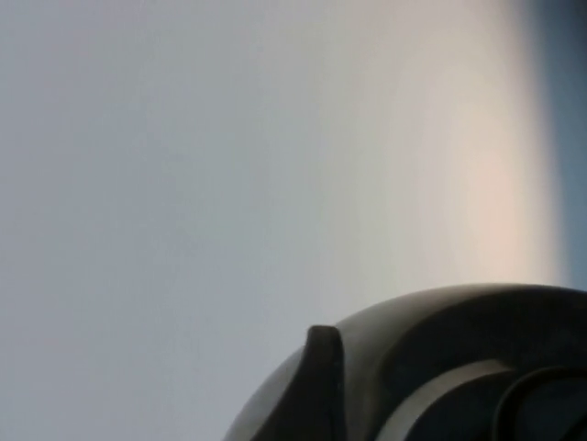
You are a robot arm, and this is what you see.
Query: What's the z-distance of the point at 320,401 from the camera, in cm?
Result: 8.2
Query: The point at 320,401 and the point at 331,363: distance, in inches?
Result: 0.5
